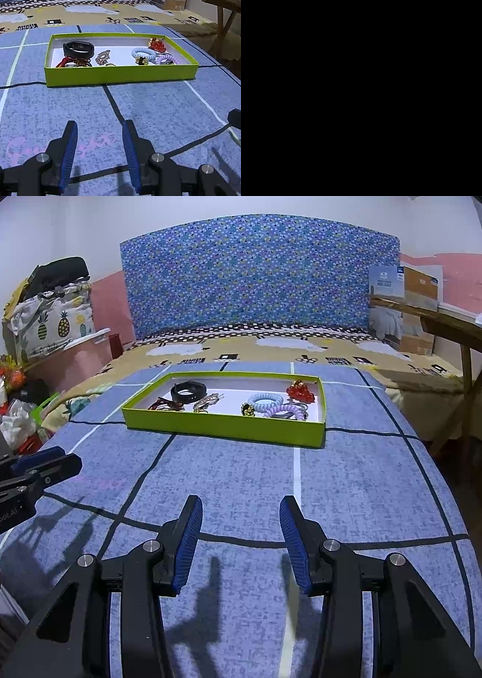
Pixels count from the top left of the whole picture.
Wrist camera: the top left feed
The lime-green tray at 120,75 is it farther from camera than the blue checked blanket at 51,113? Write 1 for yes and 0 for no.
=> 1
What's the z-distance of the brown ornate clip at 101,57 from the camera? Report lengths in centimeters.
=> Approximately 32.8 centimeters.
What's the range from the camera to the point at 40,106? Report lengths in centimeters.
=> 21.1 centimeters.
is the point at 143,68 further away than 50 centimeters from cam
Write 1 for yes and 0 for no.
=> 0
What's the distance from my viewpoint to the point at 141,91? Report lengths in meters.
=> Roughly 0.267 meters from the viewpoint.
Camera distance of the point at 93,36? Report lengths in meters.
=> Approximately 0.362 meters.
